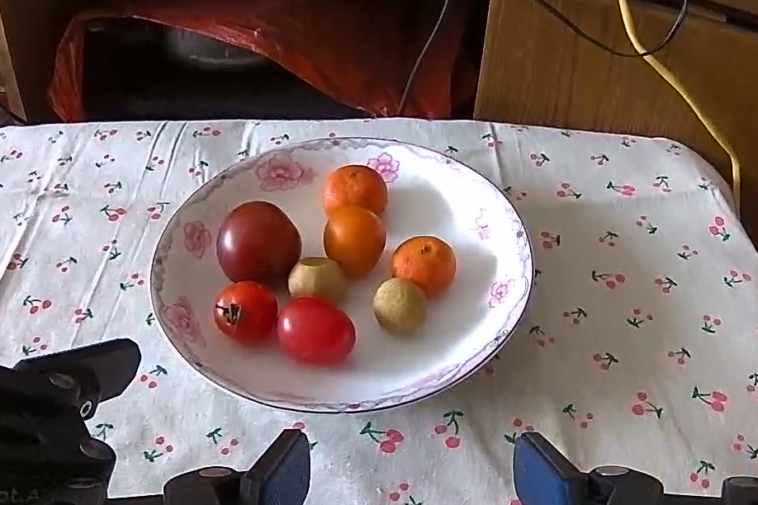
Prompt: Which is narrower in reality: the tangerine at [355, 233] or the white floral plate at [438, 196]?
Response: the tangerine

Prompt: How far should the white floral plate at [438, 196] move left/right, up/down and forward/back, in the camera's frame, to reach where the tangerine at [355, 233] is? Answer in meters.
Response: left by 0.040 meters, then down by 0.024 meters, then back by 0.038 meters

